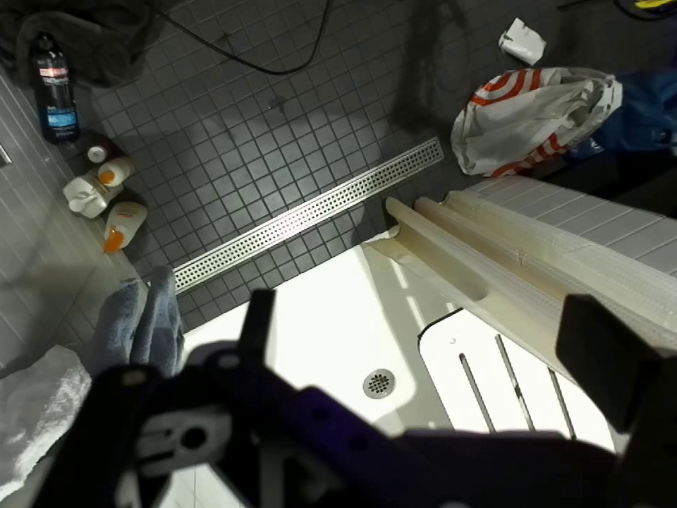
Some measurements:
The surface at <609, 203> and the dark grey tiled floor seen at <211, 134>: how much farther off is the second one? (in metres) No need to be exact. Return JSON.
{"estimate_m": 0.2}
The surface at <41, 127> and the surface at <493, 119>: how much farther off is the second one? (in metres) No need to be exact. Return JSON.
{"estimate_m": 0.3}
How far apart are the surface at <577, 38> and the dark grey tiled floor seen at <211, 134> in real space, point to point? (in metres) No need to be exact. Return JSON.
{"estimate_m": 1.0}
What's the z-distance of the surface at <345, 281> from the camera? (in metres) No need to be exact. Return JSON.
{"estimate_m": 1.5}
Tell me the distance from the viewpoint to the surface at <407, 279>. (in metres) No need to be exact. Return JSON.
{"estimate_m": 1.5}
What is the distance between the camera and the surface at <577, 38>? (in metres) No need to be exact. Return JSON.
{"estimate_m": 1.4}
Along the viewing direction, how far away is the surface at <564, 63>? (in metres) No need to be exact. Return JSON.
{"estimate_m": 1.4}
